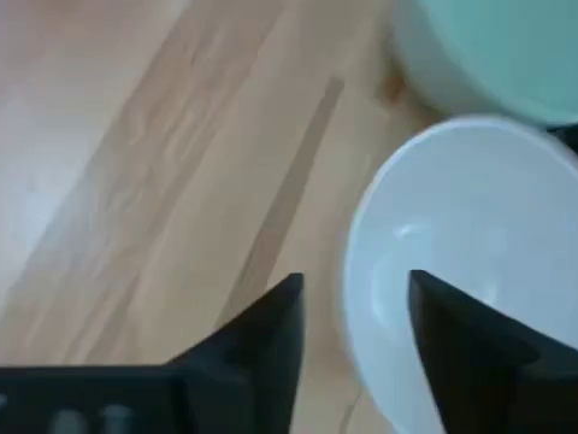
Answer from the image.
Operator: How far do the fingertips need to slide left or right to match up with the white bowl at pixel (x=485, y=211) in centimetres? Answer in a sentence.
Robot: For the fingers to line up with the white bowl at pixel (x=485, y=211), the hand should shift 8.2 cm to the right.
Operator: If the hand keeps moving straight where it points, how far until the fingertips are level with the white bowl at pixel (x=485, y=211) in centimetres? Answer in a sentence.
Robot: To be level with the white bowl at pixel (x=485, y=211), the gripper must still advance 10.7 cm.
